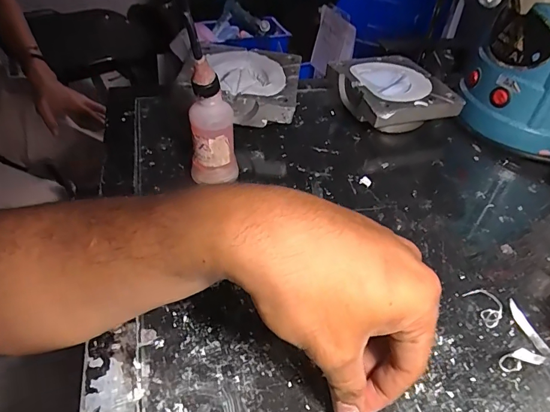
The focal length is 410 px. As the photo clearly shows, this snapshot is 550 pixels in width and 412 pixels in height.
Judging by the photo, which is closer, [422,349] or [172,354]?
[422,349]

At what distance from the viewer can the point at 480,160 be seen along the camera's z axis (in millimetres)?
446

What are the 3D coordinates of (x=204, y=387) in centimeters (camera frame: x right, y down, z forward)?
(-4.2, 10.9, 24.7)

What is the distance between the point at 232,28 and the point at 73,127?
37.9 cm

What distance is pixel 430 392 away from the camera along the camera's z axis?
25.5 centimetres

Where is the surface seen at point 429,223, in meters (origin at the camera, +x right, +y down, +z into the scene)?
(0.138, 0.016, 0.366)

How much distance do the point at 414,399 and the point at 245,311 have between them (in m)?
0.120

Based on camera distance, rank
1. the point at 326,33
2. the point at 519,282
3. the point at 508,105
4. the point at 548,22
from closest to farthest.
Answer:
the point at 519,282 → the point at 548,22 → the point at 508,105 → the point at 326,33

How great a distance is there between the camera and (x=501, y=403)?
0.831ft

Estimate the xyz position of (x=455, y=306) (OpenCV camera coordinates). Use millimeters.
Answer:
(134, 74, 305)

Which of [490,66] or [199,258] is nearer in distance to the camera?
[199,258]

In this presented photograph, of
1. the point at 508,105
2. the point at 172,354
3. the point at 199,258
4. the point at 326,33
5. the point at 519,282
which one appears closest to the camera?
the point at 199,258

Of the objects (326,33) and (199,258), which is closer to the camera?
(199,258)

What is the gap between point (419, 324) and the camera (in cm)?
19.0

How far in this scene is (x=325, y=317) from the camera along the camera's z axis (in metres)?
0.178

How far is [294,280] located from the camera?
0.174 meters

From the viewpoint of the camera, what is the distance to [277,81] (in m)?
0.435

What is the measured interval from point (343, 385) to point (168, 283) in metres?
0.103

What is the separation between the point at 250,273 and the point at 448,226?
0.250 meters

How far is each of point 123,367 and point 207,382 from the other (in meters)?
0.054

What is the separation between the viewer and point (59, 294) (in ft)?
0.736

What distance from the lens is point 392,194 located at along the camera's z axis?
15.31 inches

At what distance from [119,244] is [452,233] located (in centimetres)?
27.9
